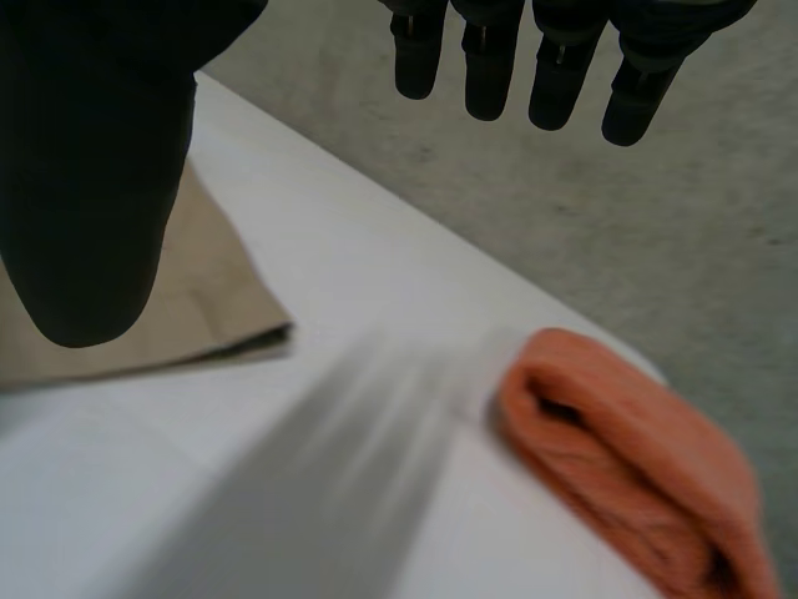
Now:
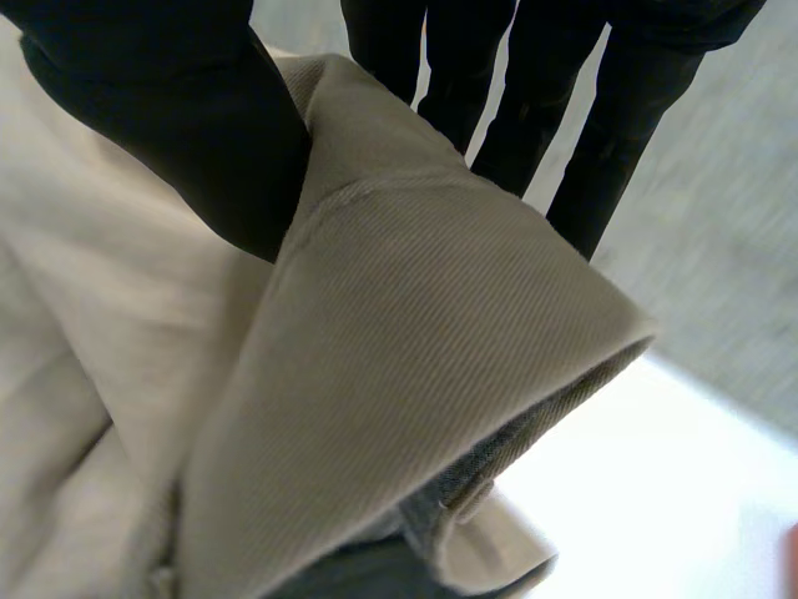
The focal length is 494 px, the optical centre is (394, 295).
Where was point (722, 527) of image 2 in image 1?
[472, 340]
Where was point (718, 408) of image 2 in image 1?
[509, 279]
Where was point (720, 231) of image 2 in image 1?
[512, 128]
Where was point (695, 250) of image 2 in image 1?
[494, 145]
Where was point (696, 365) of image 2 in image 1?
[497, 246]
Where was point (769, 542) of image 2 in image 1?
[508, 351]
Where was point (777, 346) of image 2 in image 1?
[554, 226]
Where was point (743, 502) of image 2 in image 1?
[499, 330]
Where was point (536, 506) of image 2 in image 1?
[308, 311]
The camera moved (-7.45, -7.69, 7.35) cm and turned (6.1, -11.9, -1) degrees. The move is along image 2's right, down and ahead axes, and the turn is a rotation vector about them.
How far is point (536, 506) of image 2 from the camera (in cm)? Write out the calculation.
In image 1: (308, 311)
Lens distortion: small
Without the rotation = (308, 311) rotated by (-6.1, 11.9, 1) degrees = (411, 363)
Shift in y = 363 − 506 = -143 px
Pixels from centre = 363 − 295 = 68 px
Depth = (focal length × move down − pixels from centre × move ahead) ÷ shift = (494 × (-7.69) − 68 × 7.35) ÷ (-143) = (-3798.86 − 499.8) ÷ (-143) = -4298.66 ÷ (-143) = 30.1 cm
